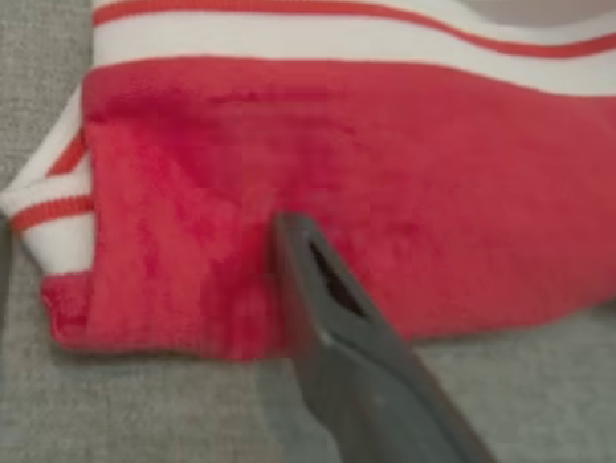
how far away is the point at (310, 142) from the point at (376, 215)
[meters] 0.016
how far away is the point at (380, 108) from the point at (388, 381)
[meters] 0.050
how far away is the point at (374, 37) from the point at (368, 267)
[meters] 0.041
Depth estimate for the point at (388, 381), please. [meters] 0.079
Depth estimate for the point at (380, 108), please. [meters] 0.112
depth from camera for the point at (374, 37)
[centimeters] 11.7
